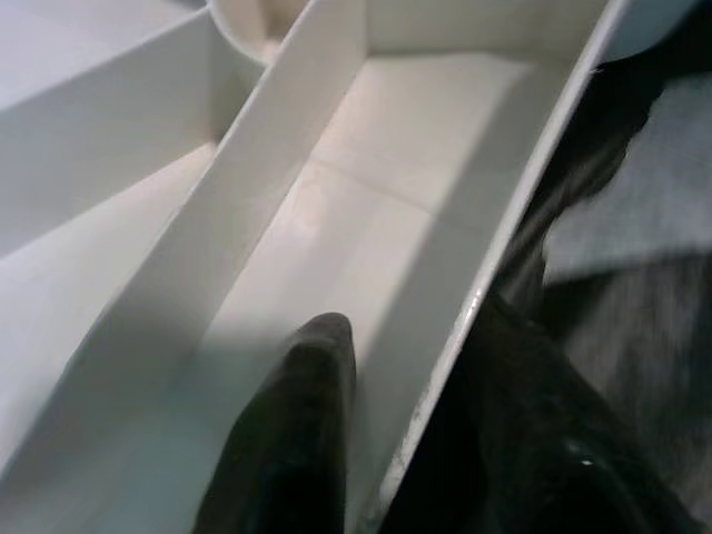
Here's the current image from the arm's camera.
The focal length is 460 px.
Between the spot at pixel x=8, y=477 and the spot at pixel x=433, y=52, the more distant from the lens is the spot at pixel x=433, y=52.
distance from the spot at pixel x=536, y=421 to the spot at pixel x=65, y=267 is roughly 0.158 metres
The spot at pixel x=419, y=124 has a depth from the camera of 0.151 metres.
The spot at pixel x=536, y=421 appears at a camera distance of 0.061 metres.
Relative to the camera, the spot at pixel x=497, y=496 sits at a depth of 0.066 metres.
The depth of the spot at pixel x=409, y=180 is 0.144 metres.
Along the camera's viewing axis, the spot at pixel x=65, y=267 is 0.155 metres out.
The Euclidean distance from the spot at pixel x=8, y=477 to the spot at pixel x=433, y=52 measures 0.168 metres.
